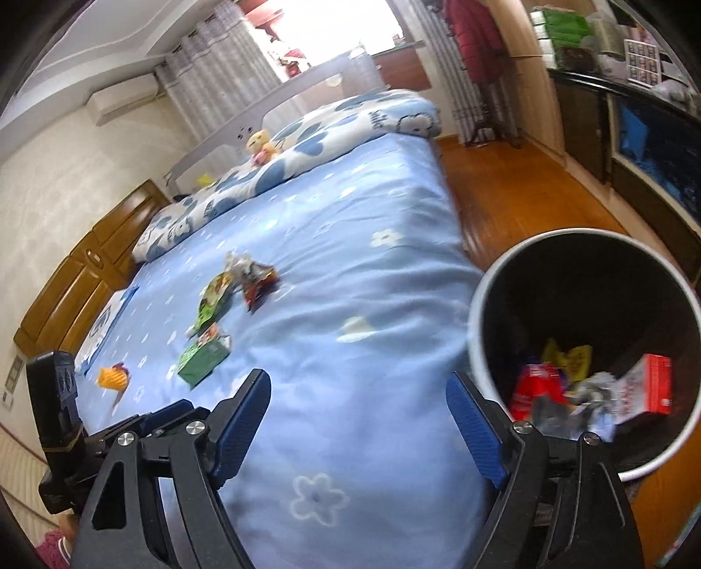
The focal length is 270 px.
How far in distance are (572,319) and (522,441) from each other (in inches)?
9.08

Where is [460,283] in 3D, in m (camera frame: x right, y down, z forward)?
(0.134, -0.023, 0.329)

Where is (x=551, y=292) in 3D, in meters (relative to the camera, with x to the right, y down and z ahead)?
(0.181, -0.009, 0.202)

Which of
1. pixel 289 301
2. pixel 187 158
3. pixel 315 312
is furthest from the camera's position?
pixel 187 158

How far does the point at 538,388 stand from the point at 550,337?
0.128 m

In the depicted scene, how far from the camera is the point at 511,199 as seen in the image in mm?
1127

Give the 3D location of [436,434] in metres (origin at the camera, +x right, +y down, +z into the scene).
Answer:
(0.063, 0.104, 0.186)

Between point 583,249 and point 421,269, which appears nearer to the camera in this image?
point 583,249

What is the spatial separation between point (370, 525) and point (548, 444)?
14.3cm

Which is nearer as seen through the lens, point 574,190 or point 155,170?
point 574,190

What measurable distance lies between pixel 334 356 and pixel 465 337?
0.457 feet

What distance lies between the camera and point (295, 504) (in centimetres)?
15.2

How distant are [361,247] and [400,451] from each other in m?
0.245

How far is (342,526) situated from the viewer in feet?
0.451

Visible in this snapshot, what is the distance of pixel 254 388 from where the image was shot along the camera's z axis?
0.308 feet

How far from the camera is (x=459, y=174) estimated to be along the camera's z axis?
4.835 feet

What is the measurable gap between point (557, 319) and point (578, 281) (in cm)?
4.9

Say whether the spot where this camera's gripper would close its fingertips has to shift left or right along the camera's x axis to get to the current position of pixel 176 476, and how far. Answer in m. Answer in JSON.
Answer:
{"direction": "left", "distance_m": 0.046}

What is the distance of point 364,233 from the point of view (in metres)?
0.364

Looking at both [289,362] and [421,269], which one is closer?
[289,362]

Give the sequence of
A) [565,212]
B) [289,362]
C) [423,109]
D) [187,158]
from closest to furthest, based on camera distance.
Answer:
[289,362] → [423,109] → [565,212] → [187,158]

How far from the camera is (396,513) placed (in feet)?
0.473

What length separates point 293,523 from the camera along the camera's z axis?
142mm

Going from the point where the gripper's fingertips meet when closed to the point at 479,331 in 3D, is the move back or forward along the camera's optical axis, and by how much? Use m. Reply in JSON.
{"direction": "forward", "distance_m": 0.027}

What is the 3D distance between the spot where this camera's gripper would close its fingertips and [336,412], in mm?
83

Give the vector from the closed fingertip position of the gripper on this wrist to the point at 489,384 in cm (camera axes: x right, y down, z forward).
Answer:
(7.2, 0.9, 0.1)

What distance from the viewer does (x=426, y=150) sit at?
0.722 m
